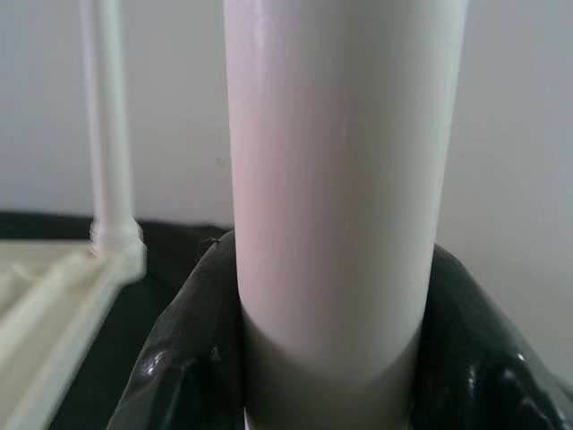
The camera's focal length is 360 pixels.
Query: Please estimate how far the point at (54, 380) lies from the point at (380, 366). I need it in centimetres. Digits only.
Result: 30.0
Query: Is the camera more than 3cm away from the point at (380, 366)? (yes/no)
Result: Yes.
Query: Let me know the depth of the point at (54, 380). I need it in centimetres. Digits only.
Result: 27.0
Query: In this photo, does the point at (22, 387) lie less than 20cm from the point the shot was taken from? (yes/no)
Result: No.
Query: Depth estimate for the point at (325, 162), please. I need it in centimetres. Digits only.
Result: 5.3
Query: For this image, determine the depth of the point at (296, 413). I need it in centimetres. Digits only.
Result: 6.3
